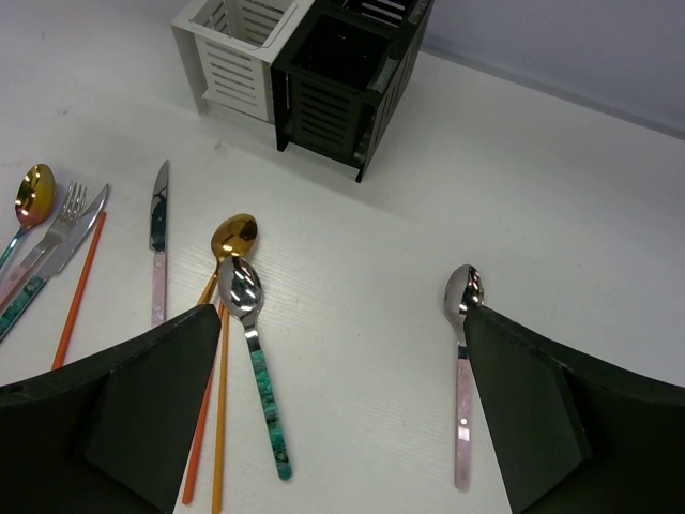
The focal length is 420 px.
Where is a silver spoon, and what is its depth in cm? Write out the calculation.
Position in the image: (465, 293)
Opposite edges: (463, 265), (463, 489)
Span in pixels = 489 − 265 = 224 px
Actual span ≈ 21.0 cm
Distance from the camera = focal length × actual span ÷ span in pixels = 420 × 21.0 ÷ 224 = 39.4 cm
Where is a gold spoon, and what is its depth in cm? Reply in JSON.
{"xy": [34, 202], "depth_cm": 42.9}
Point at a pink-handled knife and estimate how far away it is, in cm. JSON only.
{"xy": [157, 208], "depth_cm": 45.8}
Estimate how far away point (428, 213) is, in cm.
48.5
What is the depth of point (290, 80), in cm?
40.8
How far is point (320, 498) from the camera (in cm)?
36.6
